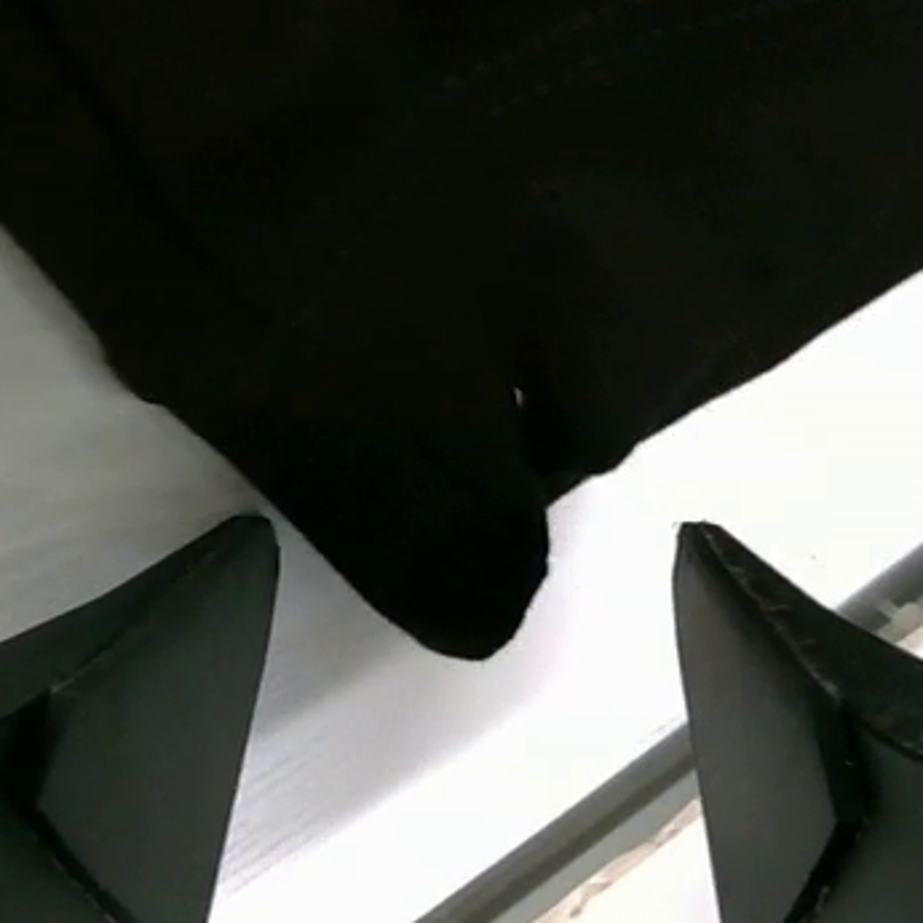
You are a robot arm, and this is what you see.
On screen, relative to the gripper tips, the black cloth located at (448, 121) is higher.
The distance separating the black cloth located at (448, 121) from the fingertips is 5.8 cm.
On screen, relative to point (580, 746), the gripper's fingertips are higher.
